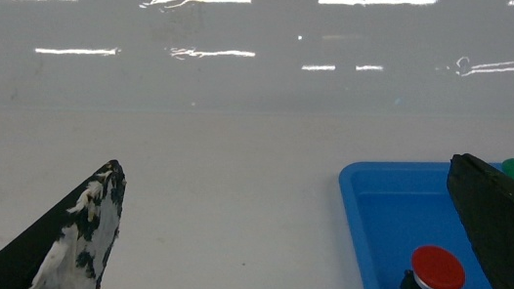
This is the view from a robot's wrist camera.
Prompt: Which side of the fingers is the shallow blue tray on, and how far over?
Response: right 15.6 centimeters

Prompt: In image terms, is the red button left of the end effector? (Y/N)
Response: N

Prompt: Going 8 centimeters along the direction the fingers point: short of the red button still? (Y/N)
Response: Y

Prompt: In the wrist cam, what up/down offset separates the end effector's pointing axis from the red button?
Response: down 20.4 centimeters

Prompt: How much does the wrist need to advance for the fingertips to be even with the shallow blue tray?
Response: about 25.2 centimeters

